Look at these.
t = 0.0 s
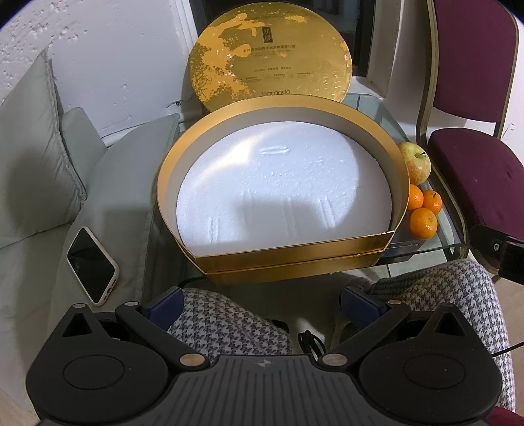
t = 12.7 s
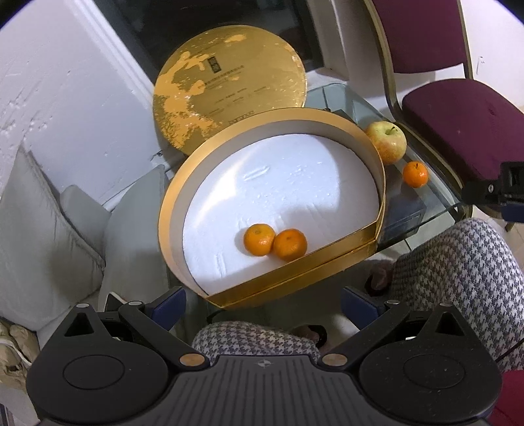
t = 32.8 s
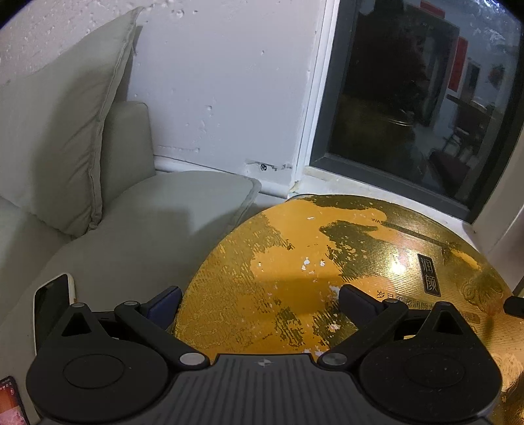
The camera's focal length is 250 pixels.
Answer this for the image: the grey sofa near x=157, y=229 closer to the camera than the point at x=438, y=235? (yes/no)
No.
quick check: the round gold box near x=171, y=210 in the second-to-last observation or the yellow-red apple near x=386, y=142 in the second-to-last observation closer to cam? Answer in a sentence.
The yellow-red apple is closer.
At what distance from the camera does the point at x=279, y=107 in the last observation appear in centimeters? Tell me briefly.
About 39.7 cm.
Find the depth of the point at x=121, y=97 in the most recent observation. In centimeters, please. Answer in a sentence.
That's 45.6 cm.
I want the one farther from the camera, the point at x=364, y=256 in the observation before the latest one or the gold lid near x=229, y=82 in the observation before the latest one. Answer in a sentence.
It would be the gold lid near x=229, y=82 in the observation before the latest one.
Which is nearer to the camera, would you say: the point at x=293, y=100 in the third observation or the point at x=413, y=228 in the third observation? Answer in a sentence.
The point at x=413, y=228 in the third observation is in front.
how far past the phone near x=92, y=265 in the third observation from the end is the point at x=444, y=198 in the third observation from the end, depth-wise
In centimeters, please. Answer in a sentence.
The point at x=444, y=198 in the third observation from the end is farther by 7.0 cm.
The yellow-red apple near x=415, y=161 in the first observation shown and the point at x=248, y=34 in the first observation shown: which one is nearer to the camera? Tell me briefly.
the yellow-red apple near x=415, y=161 in the first observation shown
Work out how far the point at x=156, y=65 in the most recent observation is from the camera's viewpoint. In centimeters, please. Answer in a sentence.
It's 39.2 cm away.
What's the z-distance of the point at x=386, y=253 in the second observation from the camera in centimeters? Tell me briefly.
Approximately 70.0 cm.
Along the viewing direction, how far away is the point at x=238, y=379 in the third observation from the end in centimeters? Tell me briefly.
About 5.1 cm.
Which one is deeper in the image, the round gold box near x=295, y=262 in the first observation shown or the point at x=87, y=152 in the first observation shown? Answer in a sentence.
I'd go with the point at x=87, y=152 in the first observation shown.
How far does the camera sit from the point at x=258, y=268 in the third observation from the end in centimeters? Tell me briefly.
About 28.3 cm.
